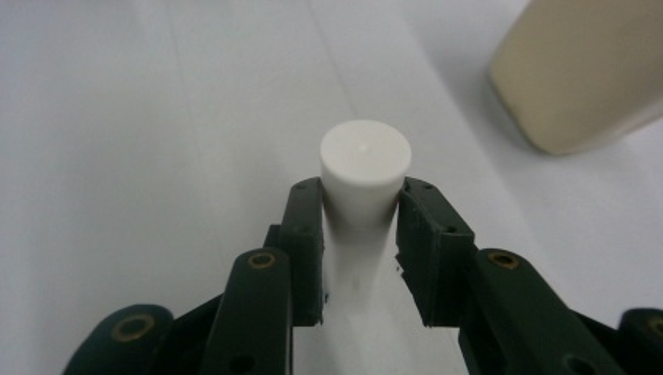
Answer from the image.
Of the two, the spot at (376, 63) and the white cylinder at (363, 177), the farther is the spot at (376, 63).
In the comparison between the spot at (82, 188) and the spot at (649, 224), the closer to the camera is the spot at (82, 188).
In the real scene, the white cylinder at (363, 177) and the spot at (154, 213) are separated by 0.126 m, point to point.
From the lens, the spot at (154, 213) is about 0.164 m away.
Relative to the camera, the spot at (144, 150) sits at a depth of 0.176 m.
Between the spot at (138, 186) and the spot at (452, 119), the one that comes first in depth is the spot at (138, 186).
